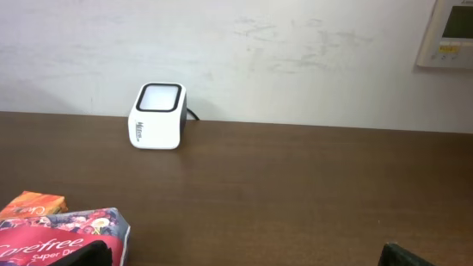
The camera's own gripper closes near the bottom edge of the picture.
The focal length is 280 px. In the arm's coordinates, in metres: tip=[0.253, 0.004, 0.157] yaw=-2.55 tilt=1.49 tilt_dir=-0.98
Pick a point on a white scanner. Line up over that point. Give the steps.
White scanner: pixel (156, 120)
Where the gripper would land: below the picture
Gap right in the picture ≈ -0.149 m
Gap up in the picture ≈ 0.381 m
Picture right, in the arm's axes = (cos(yaw), sin(yaw)) = (cos(-2.55), sin(-2.55)) = (-0.830, -0.558)
Picture up, in the arm's axes = (-sin(yaw), cos(yaw)) = (0.558, -0.830)
Move = gap right * picture right + gap up * picture up = -0.149 * (-0.830, -0.558) + 0.381 * (0.558, -0.830) = (0.336, -0.233) m
New position = tip + move = (0.253, 0.004) + (0.336, -0.233) = (0.589, -0.229) m
Length of the move = sqrt(0.336^2 + (-0.233)^2) = 0.409 m
Lined up already (within 0.02 m)? 0.409 >= 0.02, so no
